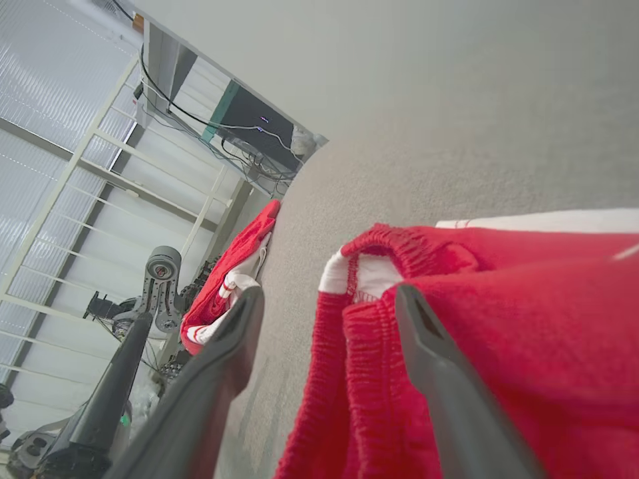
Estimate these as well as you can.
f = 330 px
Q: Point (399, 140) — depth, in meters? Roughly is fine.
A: Approx. 0.31 meters.
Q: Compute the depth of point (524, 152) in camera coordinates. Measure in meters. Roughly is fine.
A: Approx. 0.17 meters.
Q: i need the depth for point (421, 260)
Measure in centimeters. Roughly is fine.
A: Approx. 12 centimeters.
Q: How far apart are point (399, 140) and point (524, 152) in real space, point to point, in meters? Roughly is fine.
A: Approx. 0.15 meters.
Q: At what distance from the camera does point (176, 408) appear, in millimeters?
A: Approx. 62 millimeters.
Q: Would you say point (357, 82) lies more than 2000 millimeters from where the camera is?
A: No.
